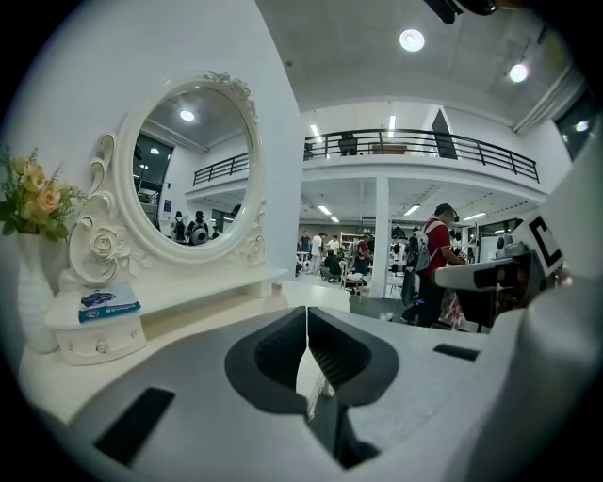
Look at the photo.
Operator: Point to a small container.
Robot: (273, 294)
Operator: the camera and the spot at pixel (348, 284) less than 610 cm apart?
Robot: yes
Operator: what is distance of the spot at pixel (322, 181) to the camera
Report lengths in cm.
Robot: 304.1 cm
